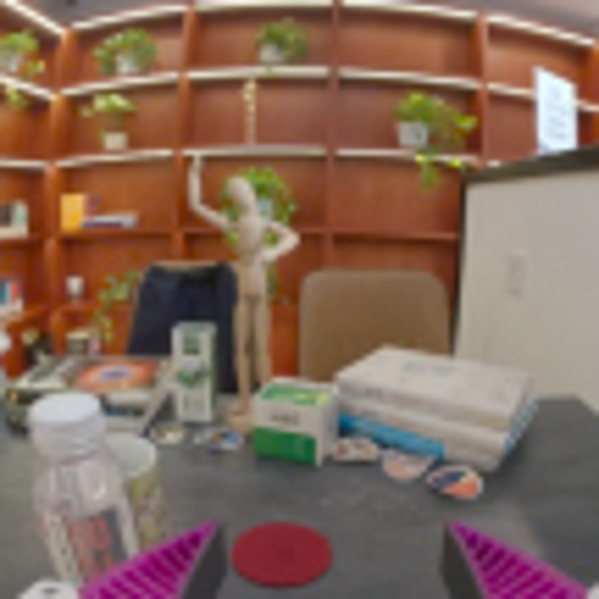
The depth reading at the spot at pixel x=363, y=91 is 252.5 centimeters.
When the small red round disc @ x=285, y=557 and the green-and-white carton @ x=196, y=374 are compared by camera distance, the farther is the green-and-white carton.
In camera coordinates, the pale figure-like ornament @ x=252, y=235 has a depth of 57.5 centimeters.
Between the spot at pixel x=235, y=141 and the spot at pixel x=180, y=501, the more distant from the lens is the spot at pixel x=235, y=141.
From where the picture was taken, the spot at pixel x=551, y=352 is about 83.9 centimeters away.
